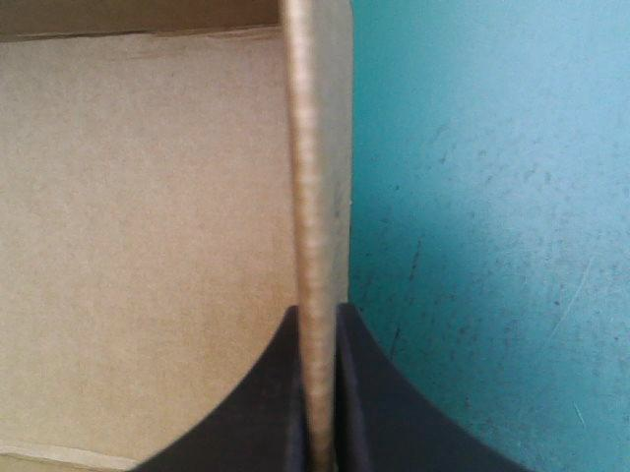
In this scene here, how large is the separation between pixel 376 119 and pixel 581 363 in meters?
0.19

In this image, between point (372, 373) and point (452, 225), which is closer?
point (372, 373)

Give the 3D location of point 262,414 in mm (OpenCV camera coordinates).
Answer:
(-8, 31, 74)

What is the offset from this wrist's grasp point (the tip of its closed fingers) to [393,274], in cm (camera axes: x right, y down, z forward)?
(4.9, 0.7, 18.4)

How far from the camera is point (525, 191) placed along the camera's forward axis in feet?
0.94

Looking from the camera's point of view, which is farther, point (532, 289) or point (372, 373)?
point (532, 289)

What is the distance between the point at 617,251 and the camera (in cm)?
25.9

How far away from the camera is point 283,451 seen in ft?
0.21

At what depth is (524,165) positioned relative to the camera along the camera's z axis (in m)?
0.29

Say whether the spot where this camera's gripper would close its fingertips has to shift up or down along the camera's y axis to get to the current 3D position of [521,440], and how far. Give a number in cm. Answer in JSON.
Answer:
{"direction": "down", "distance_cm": 8.8}

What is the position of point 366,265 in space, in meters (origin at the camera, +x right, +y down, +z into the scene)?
(0.034, 0.034, 0.315)

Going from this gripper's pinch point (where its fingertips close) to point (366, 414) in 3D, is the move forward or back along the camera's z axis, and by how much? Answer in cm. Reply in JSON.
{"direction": "back", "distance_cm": 4.8}

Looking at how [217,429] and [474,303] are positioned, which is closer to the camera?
[217,429]

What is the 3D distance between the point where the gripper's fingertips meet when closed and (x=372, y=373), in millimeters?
37

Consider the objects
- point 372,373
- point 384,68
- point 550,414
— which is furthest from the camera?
point 384,68

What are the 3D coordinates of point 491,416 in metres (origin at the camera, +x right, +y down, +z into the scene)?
(0.097, 0.111, 0.267)

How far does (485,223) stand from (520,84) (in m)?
0.09

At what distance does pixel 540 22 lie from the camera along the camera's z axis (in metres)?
0.30

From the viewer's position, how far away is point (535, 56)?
0.30 metres

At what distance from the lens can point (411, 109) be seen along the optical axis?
0.33 meters

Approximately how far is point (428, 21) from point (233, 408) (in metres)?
0.32

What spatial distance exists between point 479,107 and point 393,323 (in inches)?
5.72

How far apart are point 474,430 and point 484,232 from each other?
11.0 cm

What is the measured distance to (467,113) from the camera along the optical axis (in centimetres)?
31.0

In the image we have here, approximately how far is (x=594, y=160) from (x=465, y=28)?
11.8cm

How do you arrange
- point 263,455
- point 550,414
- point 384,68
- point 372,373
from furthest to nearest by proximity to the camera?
point 384,68 → point 550,414 → point 372,373 → point 263,455

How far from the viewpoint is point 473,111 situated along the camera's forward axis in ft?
1.01
